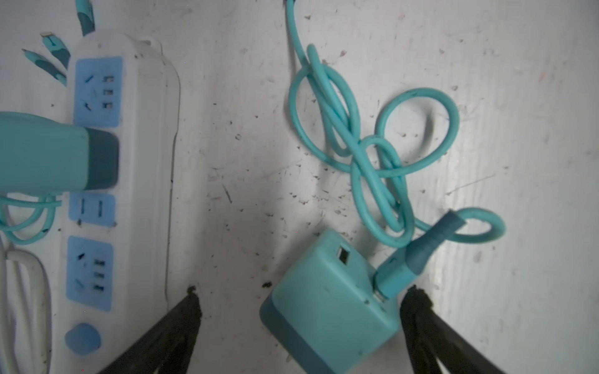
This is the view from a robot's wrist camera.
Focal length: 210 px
Someone meant to say 'the left one' of the teal USB charger near (327, 308) and the white power strip near (146, 162), as the camera sees them, but said 'the right one' by mistake. Which did they intend, the white power strip near (146, 162) or the teal USB charger near (327, 308)? The white power strip
Which direction should a lid resting on the teal USB charger near (327, 308) be shifted in the image to cover the white power strip near (146, 162) instead, left or right? Left
